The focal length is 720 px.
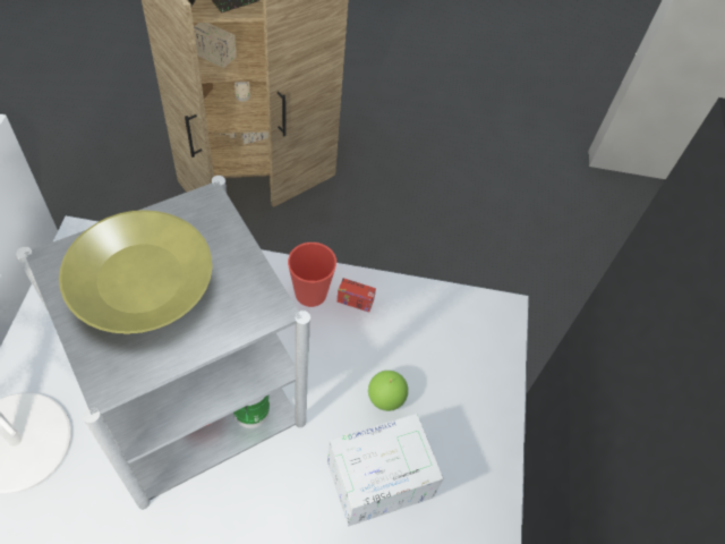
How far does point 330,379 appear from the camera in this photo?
120.0cm

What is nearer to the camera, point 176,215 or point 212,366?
point 176,215

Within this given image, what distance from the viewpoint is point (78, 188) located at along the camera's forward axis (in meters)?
2.452

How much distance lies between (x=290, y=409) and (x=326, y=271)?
0.828 feet

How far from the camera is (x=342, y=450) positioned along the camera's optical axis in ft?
3.396

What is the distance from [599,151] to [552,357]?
136.8 cm

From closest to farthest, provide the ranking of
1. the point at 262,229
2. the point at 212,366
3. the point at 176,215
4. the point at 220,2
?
the point at 176,215 → the point at 212,366 → the point at 220,2 → the point at 262,229

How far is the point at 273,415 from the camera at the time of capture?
114.8cm

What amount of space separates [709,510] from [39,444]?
0.916 metres

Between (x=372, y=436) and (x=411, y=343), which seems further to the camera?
(x=411, y=343)

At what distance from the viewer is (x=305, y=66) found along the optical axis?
2059 mm

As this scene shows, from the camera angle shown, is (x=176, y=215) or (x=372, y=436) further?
(x=372, y=436)

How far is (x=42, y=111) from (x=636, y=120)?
2124 millimetres

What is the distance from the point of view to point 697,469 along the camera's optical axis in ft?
2.645

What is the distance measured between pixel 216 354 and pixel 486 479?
20.35 inches

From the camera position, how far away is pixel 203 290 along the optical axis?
85.7cm

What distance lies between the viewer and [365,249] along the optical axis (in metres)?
2.405

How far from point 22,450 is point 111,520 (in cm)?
17.6

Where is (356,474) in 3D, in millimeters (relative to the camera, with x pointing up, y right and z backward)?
(-286, -9, -1017)

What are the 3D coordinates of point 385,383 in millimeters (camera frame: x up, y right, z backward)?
(-176, 37, -1137)

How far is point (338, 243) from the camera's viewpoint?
94.96 inches

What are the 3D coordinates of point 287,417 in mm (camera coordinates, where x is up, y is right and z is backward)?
(-232, -120, -1148)

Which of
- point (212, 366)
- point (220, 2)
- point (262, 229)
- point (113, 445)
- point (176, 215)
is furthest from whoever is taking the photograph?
point (262, 229)
